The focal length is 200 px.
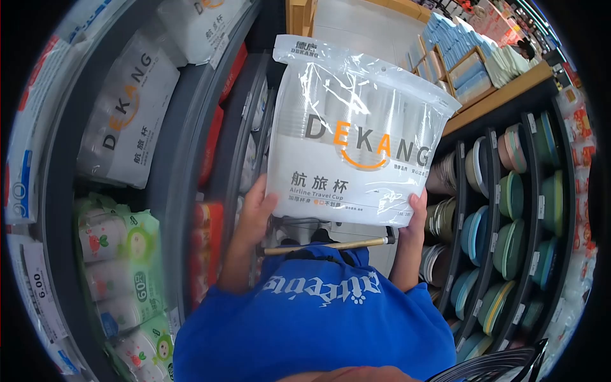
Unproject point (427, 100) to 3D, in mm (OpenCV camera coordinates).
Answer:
(230, -182, 278)

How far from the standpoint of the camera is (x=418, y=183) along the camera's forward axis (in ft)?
1.012

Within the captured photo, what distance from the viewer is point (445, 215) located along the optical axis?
1182mm

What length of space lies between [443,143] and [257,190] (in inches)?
57.14

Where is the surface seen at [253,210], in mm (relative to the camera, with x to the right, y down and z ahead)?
(-82, 20, 311)

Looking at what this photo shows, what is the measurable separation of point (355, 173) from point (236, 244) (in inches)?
9.39

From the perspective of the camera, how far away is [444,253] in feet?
3.731

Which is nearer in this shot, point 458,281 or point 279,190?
point 279,190

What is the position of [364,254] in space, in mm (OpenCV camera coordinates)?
(234, 216, 708)

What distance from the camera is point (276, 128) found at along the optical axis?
28.1cm

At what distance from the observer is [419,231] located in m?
0.361

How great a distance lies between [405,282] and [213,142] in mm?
716

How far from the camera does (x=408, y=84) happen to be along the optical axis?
0.846 ft

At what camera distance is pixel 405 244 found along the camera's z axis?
0.392 metres

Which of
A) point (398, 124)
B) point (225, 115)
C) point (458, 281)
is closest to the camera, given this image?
point (398, 124)

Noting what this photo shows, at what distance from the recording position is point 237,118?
61.9 centimetres

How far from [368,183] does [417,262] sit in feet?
0.875

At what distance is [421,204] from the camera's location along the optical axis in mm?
315

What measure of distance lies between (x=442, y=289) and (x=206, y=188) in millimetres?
1556

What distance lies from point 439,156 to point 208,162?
5.216 feet

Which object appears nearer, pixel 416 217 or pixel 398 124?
pixel 398 124

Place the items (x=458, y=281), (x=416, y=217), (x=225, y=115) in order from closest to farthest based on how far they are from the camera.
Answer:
1. (x=416, y=217)
2. (x=225, y=115)
3. (x=458, y=281)
